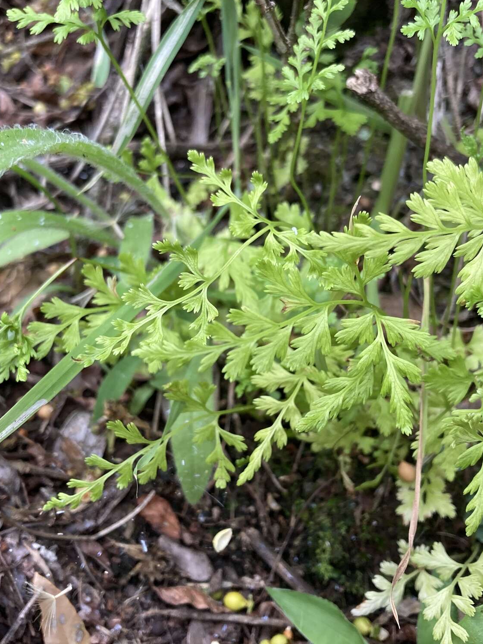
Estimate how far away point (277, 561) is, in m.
0.370
